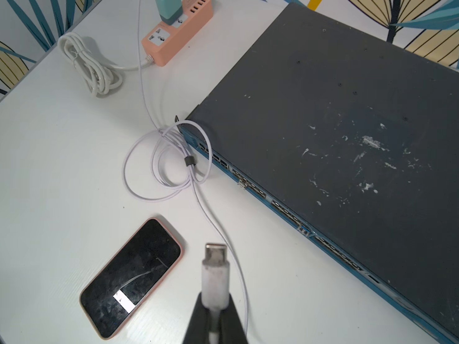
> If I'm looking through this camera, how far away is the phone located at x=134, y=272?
about 29.2cm
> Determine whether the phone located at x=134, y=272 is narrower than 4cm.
no
